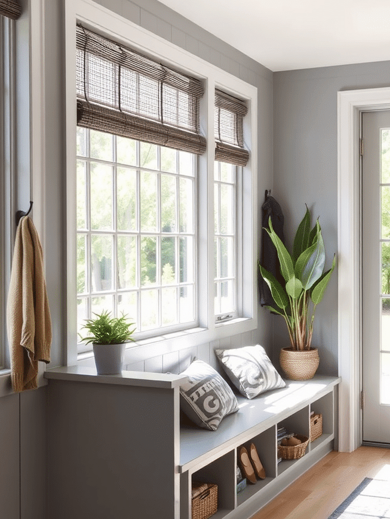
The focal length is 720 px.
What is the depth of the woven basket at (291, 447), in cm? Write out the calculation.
Edge pixels: (277, 447), (307, 447)
Physical size ≈ 17.4 cm
Apparent size = 307 − 277 = 30 px
Depth = focal length × physical size / apparent size = 720 × 17.4 / 30 = 417.6 cm
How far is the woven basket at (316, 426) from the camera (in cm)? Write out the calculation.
Edge pixels: (313, 412), (312, 441)
Physical size ≈ 18.9 cm
Apparent size = √((313 − 312)² + (441 − 412)²) = 29 px
Depth = focal length × physical size / apparent size = 720 × 18.9 / 29 = 469.2 cm
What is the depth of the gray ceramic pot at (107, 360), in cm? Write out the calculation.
Edge pixels: (92, 346), (125, 346)
Physical size ≈ 13.6 cm
Apparent size = 125 − 92 = 33 px
Depth = focal length × physical size / apparent size = 720 × 13.6 / 33 = 296.7 cm
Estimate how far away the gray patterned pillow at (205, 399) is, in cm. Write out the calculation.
Edge pixels: (190, 364), (235, 412)
Physical size ≈ 33.0 cm
Apparent size = √((235 − 190)² + (412 − 364)²) = 66 px
Depth = focal length × physical size / apparent size = 720 × 33.0 / 66 = 360.0 cm
